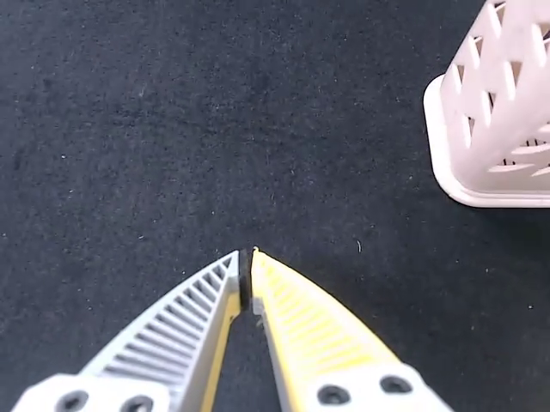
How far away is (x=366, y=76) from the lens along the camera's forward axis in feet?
0.80

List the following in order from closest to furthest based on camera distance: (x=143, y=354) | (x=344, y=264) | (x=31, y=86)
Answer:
(x=143, y=354) → (x=344, y=264) → (x=31, y=86)

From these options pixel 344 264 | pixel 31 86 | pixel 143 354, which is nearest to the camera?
pixel 143 354

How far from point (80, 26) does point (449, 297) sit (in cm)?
30.9

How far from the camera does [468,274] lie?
0.18 meters

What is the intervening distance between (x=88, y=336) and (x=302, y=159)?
144 millimetres

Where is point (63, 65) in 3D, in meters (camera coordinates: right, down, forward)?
(-0.149, -0.098, 0.275)

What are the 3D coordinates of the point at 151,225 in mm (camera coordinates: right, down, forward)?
(-67, 11, 213)

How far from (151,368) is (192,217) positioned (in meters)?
0.13

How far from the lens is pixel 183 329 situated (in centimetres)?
9.6

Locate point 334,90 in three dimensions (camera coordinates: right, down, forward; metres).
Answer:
(0.038, -0.071, 0.241)

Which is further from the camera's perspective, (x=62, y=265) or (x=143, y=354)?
(x=62, y=265)

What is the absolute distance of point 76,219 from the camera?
218 mm

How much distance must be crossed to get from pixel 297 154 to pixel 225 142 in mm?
44

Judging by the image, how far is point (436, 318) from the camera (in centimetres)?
17.7

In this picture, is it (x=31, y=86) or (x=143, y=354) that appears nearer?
(x=143, y=354)

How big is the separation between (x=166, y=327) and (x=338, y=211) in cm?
12.8

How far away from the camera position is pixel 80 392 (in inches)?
2.85

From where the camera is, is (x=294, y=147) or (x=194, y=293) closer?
(x=194, y=293)

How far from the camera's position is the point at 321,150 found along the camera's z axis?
223 millimetres

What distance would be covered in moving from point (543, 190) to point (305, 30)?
0.18 m

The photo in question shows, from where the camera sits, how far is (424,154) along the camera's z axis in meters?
0.22

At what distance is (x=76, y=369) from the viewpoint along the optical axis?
0.18m
